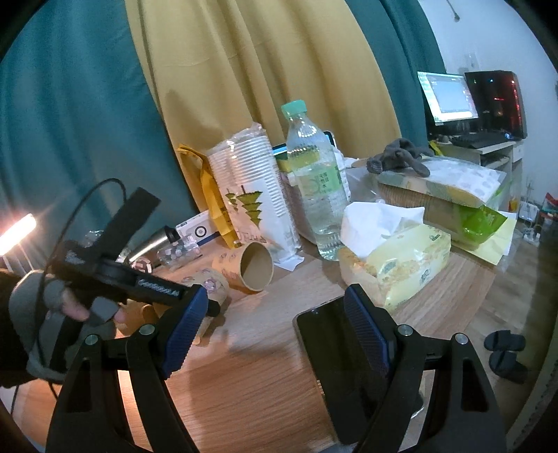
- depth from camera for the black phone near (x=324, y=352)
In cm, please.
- Approximately 18.2 cm
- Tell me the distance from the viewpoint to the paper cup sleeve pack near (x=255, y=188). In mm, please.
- Approximately 321 mm
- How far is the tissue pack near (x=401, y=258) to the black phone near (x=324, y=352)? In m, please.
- Approximately 0.123 m
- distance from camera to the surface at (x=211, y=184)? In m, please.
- Approximately 0.439 m
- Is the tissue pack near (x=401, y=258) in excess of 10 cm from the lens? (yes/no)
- Yes
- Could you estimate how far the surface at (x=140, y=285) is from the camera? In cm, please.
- Approximately 14.0 cm
